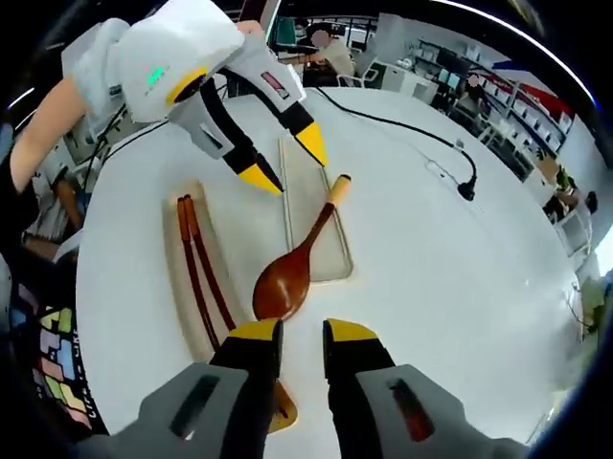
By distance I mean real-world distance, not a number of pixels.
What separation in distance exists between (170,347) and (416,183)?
1.172 feet

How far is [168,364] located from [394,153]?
0.415m

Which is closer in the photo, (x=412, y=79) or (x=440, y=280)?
(x=440, y=280)

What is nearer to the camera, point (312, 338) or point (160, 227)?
point (312, 338)

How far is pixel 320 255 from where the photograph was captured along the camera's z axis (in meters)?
0.183

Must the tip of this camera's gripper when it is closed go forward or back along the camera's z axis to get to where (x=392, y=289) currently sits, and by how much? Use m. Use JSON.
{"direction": "forward", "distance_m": 0.039}

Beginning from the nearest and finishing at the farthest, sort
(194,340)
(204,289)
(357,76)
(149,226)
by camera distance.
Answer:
(194,340) < (204,289) < (149,226) < (357,76)

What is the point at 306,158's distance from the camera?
27.2cm

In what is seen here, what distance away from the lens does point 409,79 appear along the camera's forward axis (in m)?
2.095

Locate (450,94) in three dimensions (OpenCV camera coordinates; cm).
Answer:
(256.3, -235.7, 222.1)

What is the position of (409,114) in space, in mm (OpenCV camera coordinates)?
(326, -355, 490)

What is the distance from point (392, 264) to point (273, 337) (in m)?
0.141

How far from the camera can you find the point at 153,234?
0.179 meters

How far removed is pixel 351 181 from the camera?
0.250m

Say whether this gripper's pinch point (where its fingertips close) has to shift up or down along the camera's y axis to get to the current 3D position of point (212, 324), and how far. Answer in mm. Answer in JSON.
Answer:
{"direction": "down", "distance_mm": 22}

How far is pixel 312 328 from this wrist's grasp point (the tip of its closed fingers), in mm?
28

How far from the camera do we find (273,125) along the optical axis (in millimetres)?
331

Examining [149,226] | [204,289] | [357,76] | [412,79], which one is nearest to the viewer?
[204,289]

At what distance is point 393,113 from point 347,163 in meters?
0.351

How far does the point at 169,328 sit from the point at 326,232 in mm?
173

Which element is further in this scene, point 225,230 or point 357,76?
point 357,76

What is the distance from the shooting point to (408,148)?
33.2cm

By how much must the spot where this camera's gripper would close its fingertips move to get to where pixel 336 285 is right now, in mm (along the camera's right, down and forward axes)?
(17, -6, 40)

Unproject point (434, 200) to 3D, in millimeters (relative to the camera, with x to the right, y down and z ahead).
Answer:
(189, -41, 247)

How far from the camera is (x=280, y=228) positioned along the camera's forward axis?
19.8 cm

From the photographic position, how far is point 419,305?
0.157m
